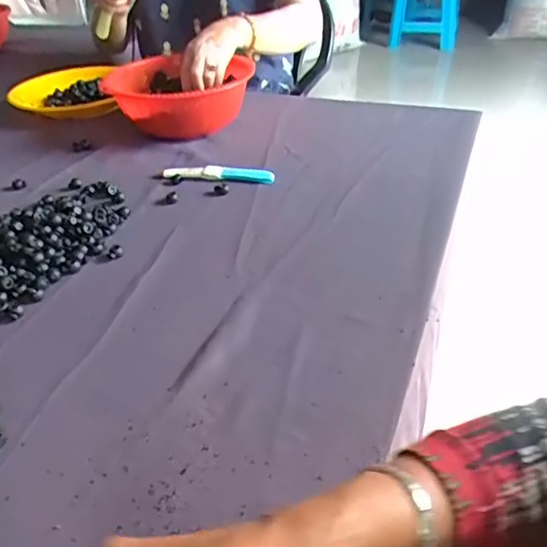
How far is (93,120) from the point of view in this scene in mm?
911

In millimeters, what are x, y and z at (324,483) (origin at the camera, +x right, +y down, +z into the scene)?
(36, 147, 388)

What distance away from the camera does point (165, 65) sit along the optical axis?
88.7 cm

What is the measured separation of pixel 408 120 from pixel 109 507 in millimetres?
683

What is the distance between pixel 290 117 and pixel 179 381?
1.686 feet

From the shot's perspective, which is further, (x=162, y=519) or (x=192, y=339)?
(x=192, y=339)

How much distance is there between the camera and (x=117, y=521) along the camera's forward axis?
37.1cm

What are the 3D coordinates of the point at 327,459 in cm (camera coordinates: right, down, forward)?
(3.9, 13.5, 40.2)

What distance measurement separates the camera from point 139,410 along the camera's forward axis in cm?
44.6

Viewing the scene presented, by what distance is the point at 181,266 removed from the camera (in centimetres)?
60.4

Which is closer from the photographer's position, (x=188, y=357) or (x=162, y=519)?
(x=162, y=519)

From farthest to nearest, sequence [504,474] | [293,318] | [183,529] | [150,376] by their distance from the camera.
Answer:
[293,318]
[150,376]
[183,529]
[504,474]

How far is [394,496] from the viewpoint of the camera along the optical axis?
0.867 ft

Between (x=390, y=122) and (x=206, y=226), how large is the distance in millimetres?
355

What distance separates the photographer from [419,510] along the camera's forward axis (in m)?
0.262

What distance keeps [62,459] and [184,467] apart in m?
0.094

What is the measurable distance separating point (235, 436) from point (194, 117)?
54.2 centimetres

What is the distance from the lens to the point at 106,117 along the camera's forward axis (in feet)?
2.934

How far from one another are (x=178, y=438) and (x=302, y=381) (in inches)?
4.29

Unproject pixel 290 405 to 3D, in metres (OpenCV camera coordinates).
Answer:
(0.013, 0.104, 0.436)

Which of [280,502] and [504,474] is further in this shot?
[280,502]

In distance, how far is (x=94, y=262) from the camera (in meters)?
0.611

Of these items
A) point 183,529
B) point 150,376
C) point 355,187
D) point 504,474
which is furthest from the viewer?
point 355,187
